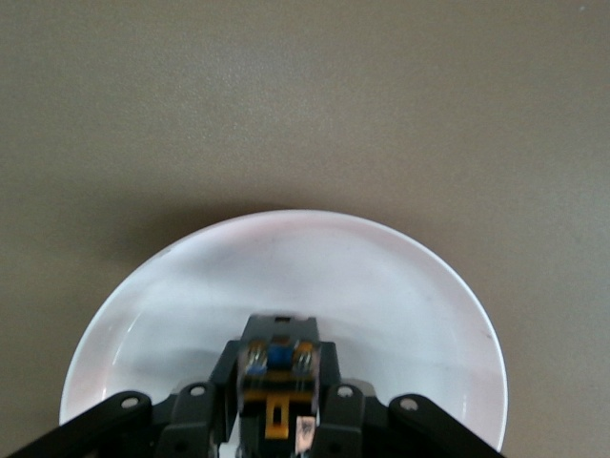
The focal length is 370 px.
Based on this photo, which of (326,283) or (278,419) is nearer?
(278,419)

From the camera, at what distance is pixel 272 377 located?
12.8 centimetres

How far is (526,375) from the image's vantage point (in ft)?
0.597

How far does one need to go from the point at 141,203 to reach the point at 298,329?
8.1 centimetres

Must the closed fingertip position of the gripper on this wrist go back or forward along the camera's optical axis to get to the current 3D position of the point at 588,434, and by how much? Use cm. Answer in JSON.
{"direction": "forward", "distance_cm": 2.8}

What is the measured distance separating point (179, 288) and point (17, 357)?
3.05 inches

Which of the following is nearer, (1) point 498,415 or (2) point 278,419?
(2) point 278,419

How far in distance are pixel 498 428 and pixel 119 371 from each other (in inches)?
6.46

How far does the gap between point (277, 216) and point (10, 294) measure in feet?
0.381

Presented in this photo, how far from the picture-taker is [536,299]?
176mm

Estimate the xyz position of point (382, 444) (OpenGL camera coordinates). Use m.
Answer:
(0.022, -0.061, -0.105)

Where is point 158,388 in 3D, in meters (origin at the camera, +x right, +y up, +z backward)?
(-0.063, -0.067, -0.155)

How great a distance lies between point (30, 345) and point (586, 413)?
26.7cm

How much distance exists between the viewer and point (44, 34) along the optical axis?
136mm

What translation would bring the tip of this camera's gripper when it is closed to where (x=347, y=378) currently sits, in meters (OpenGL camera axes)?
(0.029, -0.006, 0.000)

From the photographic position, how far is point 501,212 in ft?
0.547

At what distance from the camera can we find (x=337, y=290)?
6.20 inches

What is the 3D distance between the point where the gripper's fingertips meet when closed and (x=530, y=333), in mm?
121

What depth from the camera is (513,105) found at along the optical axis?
15.9 cm

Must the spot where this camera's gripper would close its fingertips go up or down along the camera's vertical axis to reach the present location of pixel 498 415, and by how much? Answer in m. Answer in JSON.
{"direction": "down", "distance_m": 0.021}

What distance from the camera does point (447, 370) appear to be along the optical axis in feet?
0.546

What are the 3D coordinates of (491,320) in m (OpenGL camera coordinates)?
(0.088, -0.043, -0.175)

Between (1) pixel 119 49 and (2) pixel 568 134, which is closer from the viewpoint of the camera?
(1) pixel 119 49

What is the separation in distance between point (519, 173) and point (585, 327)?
3.42 inches

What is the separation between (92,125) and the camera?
0.470ft
